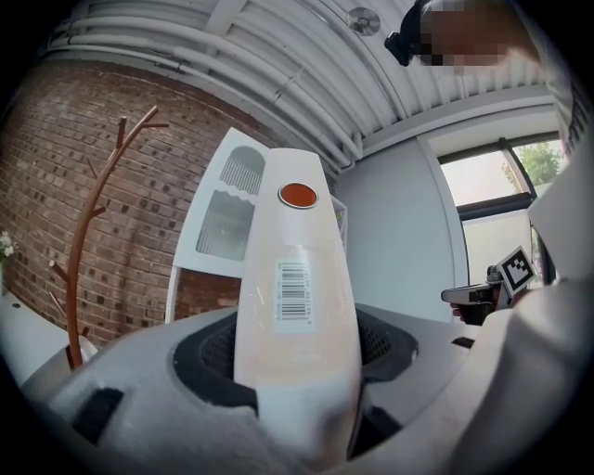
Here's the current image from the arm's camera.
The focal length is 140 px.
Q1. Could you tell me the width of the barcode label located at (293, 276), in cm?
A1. 2.1 centimeters

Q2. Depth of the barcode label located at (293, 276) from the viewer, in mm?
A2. 87 millimeters

